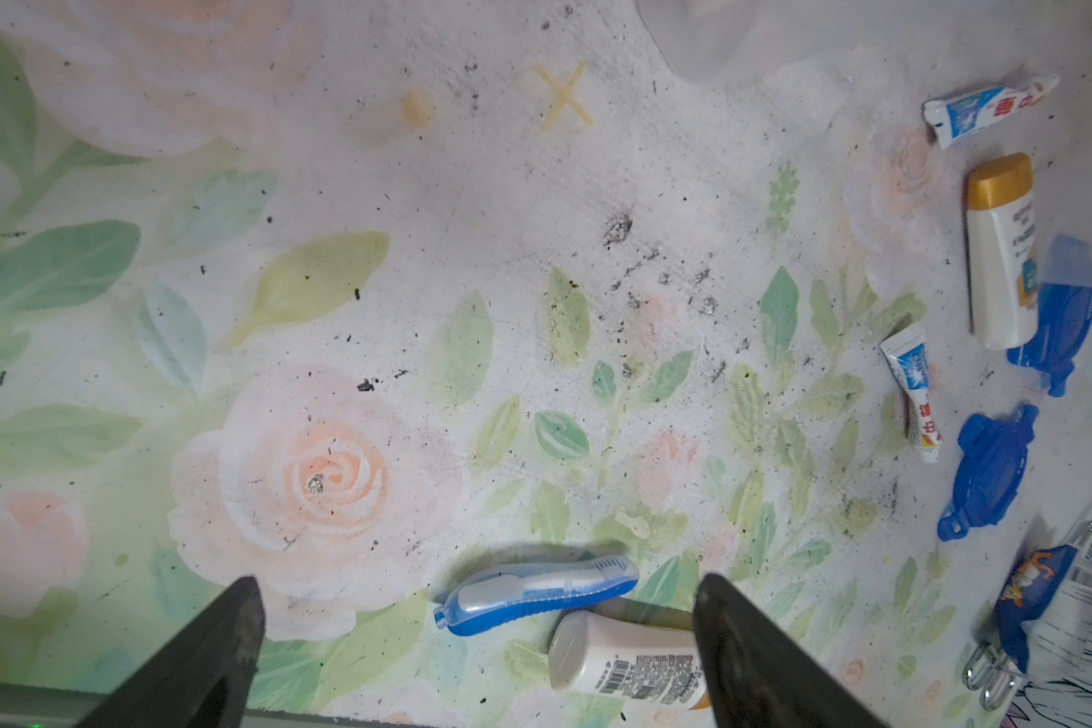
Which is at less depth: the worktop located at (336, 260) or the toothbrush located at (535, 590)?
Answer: worktop
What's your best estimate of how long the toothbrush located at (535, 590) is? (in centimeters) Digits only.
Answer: 10.5
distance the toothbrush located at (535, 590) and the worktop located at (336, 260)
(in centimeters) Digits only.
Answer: 16.7
